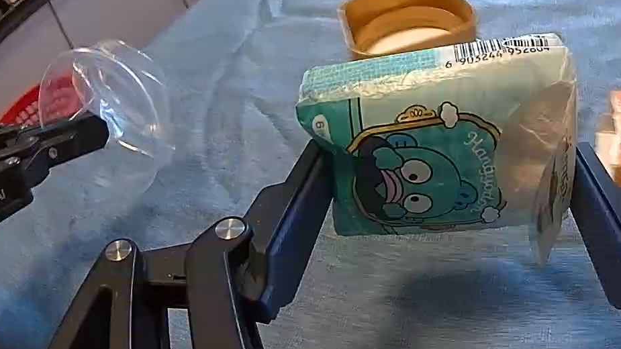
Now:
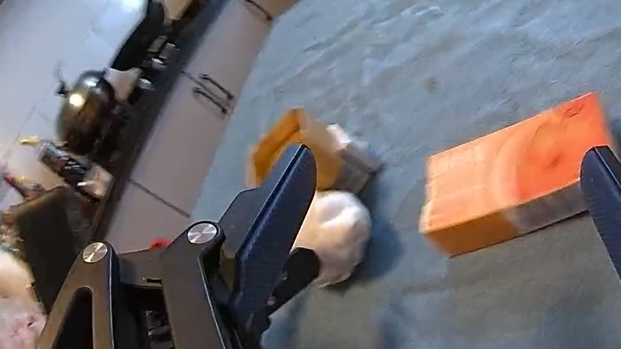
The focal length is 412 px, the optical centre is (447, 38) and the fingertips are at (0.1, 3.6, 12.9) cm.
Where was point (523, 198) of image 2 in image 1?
out of view
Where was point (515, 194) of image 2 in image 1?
out of view
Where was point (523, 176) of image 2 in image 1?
out of view
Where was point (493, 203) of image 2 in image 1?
out of view
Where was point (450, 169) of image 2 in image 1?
out of view
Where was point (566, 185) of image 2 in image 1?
out of view
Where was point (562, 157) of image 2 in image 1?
out of view
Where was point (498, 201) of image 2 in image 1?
out of view
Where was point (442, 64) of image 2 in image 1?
[568, 24]
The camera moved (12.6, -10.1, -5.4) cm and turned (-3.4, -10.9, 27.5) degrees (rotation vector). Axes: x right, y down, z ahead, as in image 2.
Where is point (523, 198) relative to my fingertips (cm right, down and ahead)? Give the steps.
Same point in image 1: out of view, so can't triangulate
Depth ≈ 17.5 cm
Right of the camera ≈ 3.5 cm
Down from the camera ≈ 7.3 cm
Offset = (right, down, depth) - fingertips = (3.5, 7.3, 17.5) - (0.1, 3.6, 12.9) = (3.4, 3.7, 4.6) cm
Would the fingertips close on that exact spot? no
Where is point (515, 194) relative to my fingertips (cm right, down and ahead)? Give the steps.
Same point in image 1: out of view, so can't triangulate
Depth ≈ 17.9 cm
Right of the camera ≈ 3.2 cm
Down from the camera ≈ 7.3 cm
Offset = (right, down, depth) - fingertips = (3.2, 7.3, 17.9) - (0.1, 3.6, 12.9) = (3.1, 3.7, 5.0) cm
Would the fingertips close on that exact spot? no
